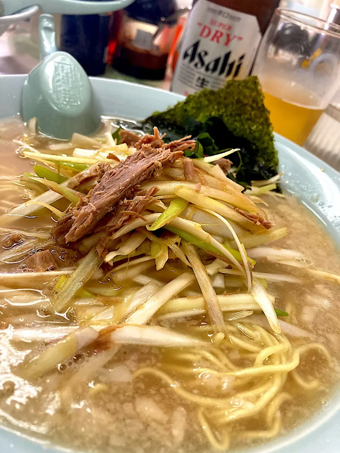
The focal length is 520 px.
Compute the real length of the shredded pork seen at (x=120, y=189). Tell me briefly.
Somewhere around 7.0 centimetres.
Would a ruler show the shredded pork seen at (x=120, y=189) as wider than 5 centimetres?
no
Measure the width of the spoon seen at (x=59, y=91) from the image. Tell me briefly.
4.3 centimetres or so.
